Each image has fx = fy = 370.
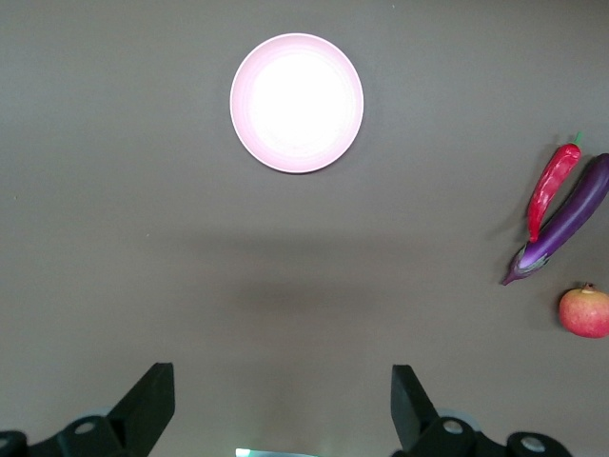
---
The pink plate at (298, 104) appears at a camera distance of 555mm.
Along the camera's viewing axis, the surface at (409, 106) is 562mm out.
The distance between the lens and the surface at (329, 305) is 629mm.
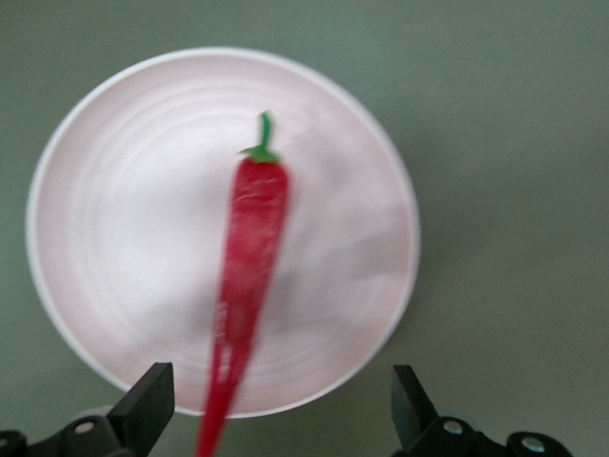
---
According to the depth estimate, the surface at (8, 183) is 196mm from the camera.
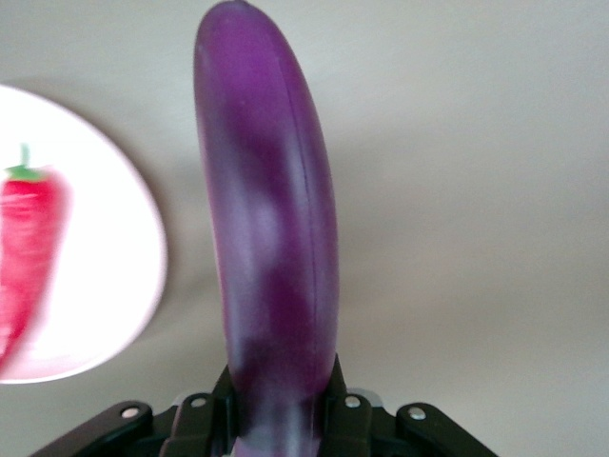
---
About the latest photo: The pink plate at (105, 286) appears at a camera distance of 258mm.
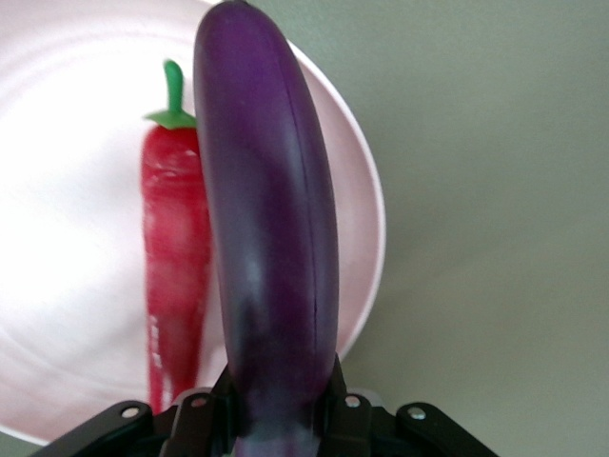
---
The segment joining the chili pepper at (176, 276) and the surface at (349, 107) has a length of 107mm.
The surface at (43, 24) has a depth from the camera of 126mm.
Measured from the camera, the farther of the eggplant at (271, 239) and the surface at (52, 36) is the surface at (52, 36).
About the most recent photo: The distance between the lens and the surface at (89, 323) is 162mm.
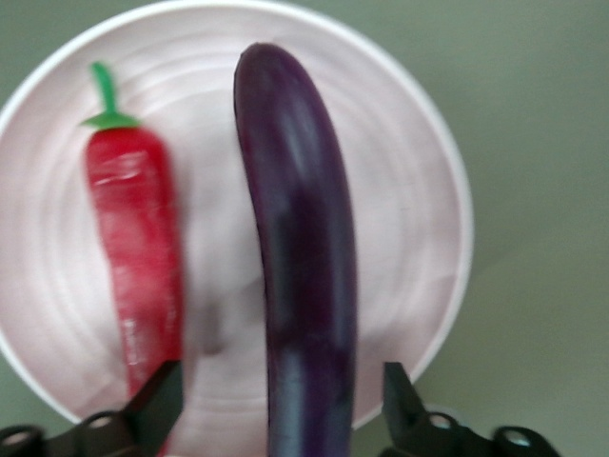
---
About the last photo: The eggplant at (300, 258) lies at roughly 125mm from the camera.
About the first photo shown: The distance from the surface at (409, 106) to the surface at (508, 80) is 152mm.
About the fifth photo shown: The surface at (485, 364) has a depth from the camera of 213mm.
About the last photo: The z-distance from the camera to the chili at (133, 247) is 146mm.
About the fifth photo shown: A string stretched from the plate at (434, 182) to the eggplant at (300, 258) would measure 83mm.
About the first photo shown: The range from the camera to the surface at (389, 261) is 611mm.
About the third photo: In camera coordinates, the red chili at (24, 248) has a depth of 240mm.
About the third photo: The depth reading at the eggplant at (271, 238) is 91mm.
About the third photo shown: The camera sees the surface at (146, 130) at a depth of 243mm.
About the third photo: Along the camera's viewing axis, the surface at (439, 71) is 255mm out.
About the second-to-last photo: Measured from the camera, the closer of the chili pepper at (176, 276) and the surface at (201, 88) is the surface at (201, 88).
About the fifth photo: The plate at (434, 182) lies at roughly 171mm from the camera.
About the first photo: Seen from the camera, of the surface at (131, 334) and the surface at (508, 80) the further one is the surface at (131, 334).
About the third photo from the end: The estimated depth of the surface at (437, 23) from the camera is 246mm.
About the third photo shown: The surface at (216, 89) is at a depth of 87mm.
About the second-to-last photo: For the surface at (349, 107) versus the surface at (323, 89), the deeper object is the surface at (349, 107).
